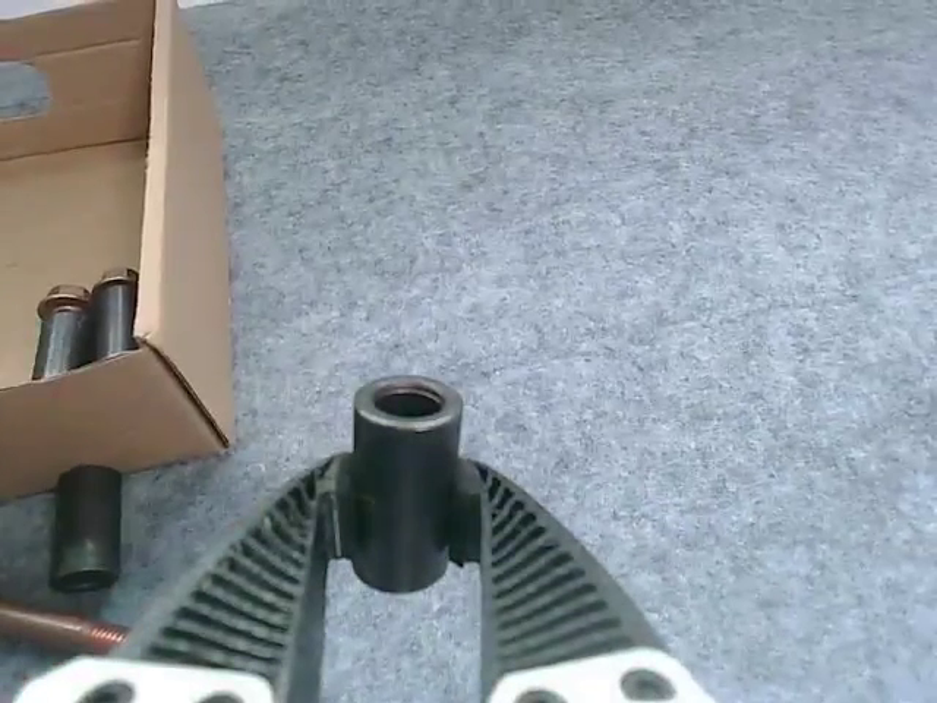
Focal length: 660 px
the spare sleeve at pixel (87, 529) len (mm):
36
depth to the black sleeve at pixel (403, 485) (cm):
11.0
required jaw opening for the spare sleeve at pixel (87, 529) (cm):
1.9
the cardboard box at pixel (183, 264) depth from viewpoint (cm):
21.3
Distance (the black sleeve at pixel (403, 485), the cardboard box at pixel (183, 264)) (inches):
5.5
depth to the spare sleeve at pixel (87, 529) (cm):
19.6
